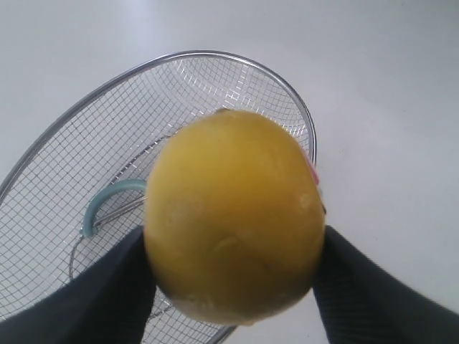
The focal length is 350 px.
What width must the gripper clear to close on the lemon seen at column 236, row 216? -> about 51 mm
